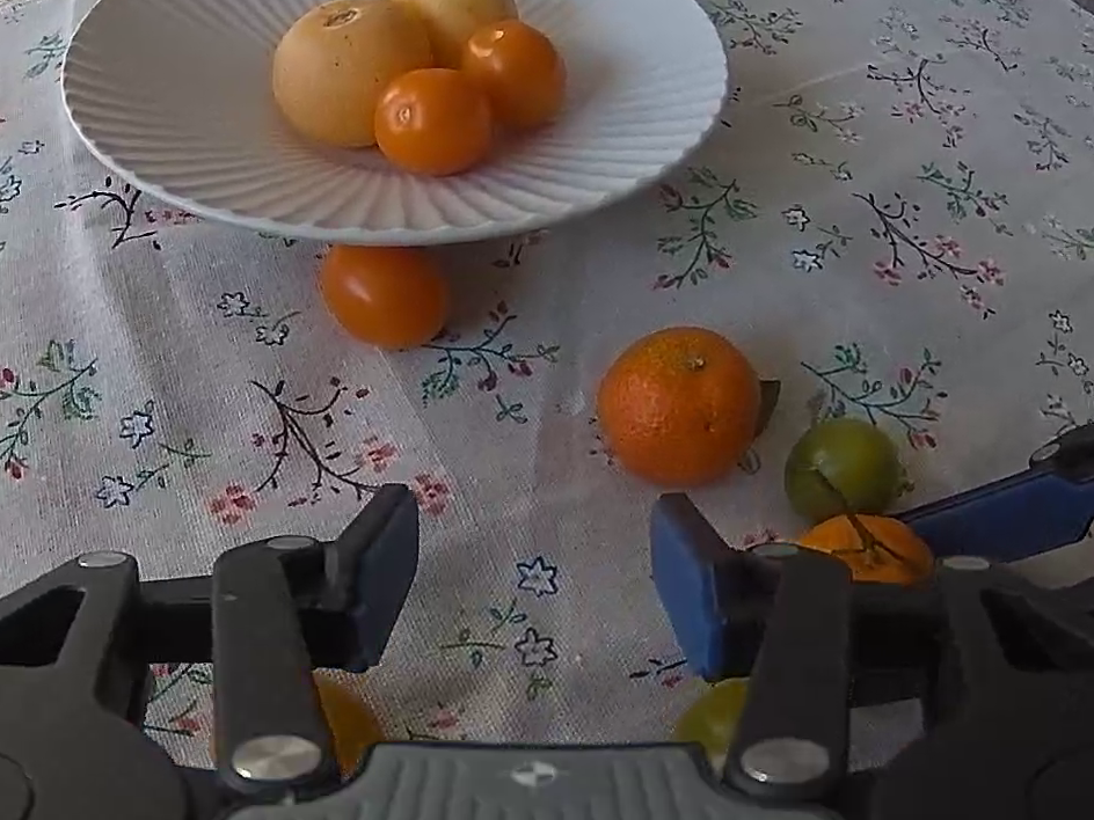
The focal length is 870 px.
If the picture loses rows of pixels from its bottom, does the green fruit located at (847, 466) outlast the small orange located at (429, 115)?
no
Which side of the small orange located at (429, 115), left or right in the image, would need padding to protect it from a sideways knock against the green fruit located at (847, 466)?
right
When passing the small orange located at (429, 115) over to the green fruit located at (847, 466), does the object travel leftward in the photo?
no
